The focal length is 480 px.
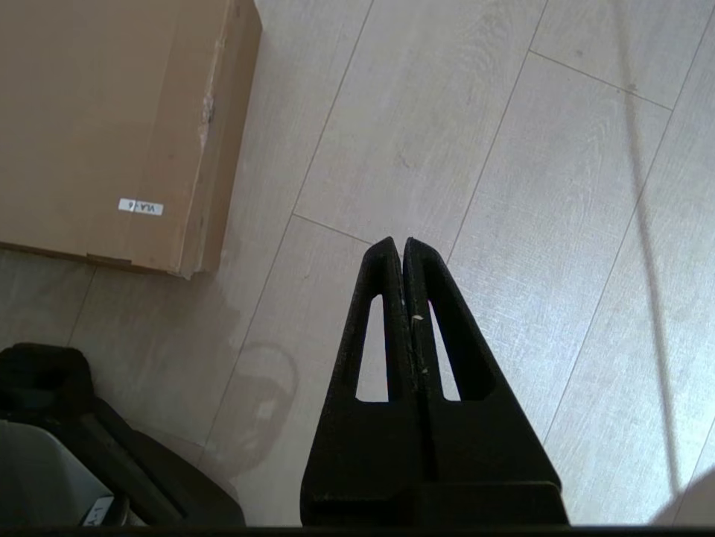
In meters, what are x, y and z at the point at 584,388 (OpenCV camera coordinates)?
(0.318, 0.169, 0.671)

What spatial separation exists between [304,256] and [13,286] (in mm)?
379

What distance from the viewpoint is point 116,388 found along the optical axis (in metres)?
0.631

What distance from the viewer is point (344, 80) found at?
62.7 cm

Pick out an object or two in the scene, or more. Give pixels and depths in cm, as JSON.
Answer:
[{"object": "shoebox", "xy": [53, 127], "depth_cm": 46.1}]

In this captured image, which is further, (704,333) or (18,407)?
(704,333)

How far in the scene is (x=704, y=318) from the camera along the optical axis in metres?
0.666

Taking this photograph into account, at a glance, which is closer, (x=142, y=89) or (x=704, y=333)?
(x=142, y=89)

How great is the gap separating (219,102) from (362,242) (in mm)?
247

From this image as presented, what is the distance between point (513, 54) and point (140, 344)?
62.4 cm

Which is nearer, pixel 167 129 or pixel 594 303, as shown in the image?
pixel 167 129

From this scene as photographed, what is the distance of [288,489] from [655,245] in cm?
60.8

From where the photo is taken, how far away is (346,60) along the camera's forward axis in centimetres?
62.6

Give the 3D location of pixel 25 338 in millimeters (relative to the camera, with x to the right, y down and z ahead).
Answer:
(-433, 91, 623)

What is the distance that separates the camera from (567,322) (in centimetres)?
66.3

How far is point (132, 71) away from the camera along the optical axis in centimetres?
47.0

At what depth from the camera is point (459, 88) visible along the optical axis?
2.081 ft

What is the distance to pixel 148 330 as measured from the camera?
2.073 ft
